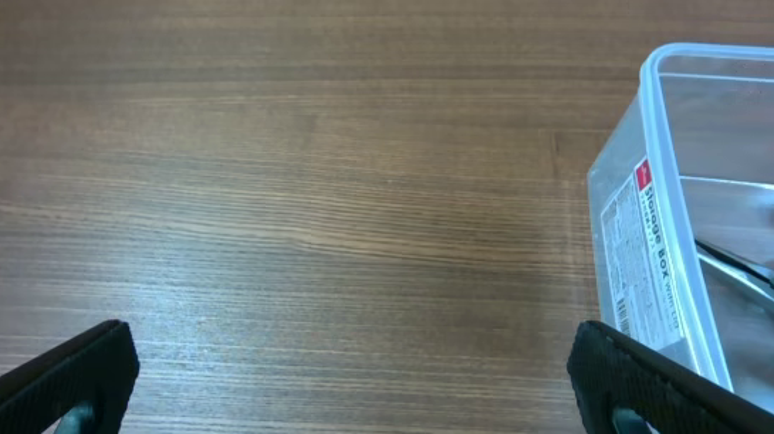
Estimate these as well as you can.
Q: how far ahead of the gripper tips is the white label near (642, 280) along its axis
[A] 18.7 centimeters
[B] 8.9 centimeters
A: [B]
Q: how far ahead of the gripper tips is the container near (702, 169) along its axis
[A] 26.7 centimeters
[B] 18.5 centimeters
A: [B]
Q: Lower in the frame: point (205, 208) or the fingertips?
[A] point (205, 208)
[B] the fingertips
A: [B]
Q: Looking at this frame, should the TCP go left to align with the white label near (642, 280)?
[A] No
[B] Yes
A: [A]
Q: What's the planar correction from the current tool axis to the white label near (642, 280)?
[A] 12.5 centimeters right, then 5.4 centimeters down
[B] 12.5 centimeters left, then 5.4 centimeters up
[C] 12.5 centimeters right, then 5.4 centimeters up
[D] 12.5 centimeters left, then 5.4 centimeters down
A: [A]
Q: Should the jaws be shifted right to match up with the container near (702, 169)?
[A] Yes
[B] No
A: [A]
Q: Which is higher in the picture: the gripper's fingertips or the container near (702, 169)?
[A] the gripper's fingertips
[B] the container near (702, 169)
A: [B]
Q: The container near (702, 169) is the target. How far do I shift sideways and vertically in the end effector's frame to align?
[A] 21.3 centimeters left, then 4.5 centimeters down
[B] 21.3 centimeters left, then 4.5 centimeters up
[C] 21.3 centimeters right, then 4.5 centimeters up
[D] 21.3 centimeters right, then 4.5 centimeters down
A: [D]
